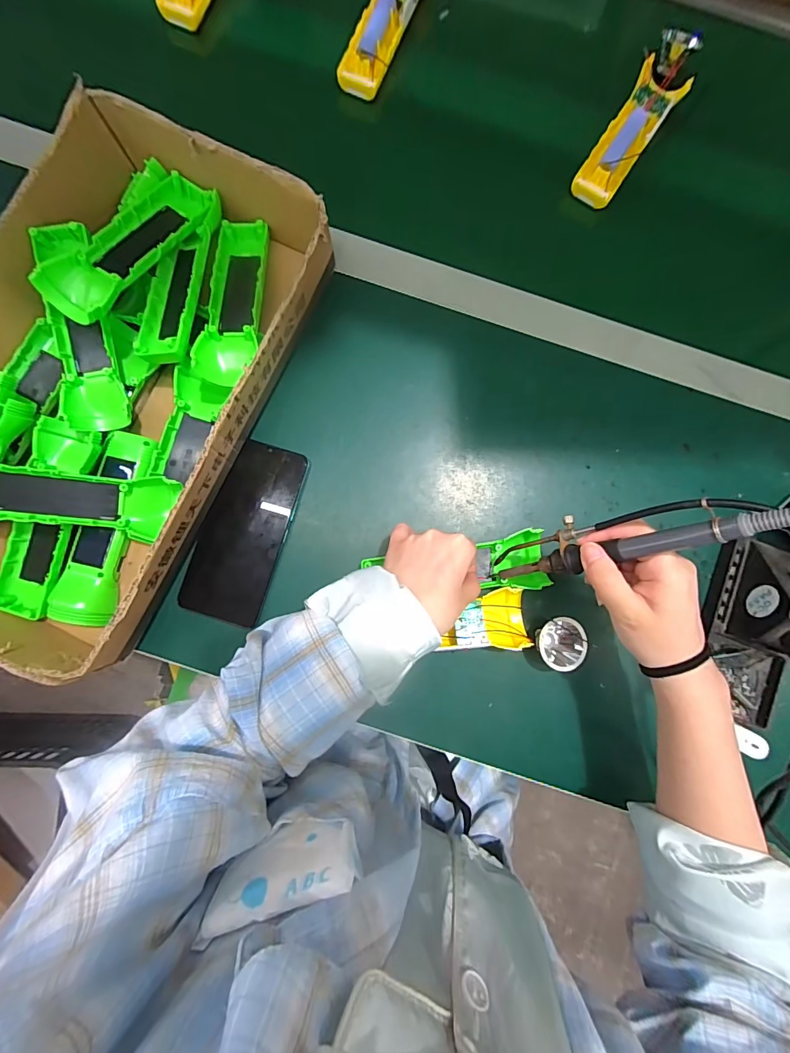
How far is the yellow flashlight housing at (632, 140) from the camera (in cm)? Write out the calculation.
Opposite edges: (656, 55), (571, 194)
Real size ~ 16.6 cm
Size in pixels = sqrt((656 - 571)**2 + (194 - 55)**2) = 163 px
Focal length ~ 420 px
Depth = focal length * real size / size in pixels = 420 * 16.6 / 163 = 42.8 cm
